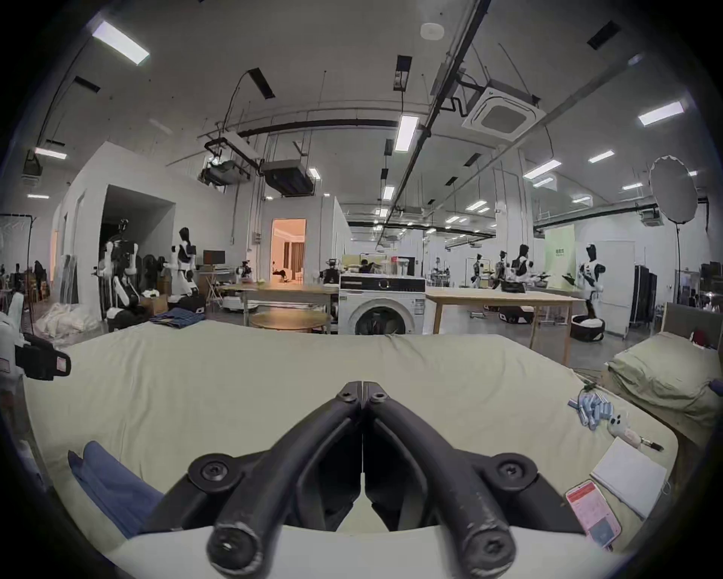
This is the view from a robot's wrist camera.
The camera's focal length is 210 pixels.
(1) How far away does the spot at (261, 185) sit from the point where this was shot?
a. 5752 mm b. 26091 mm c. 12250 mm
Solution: a
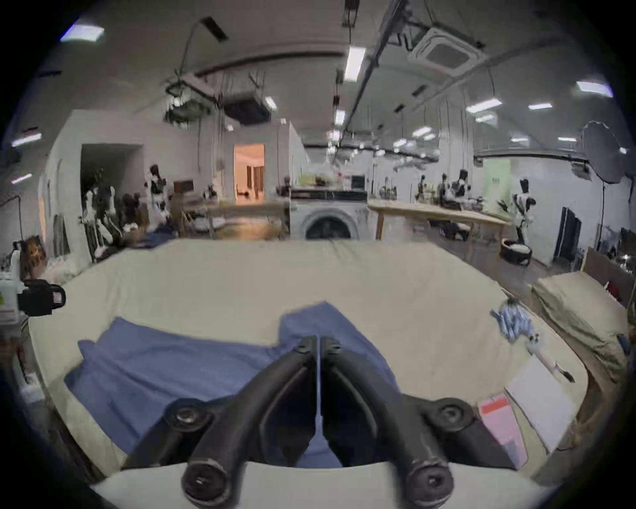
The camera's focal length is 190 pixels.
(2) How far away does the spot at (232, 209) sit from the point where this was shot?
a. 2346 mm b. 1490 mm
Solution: b
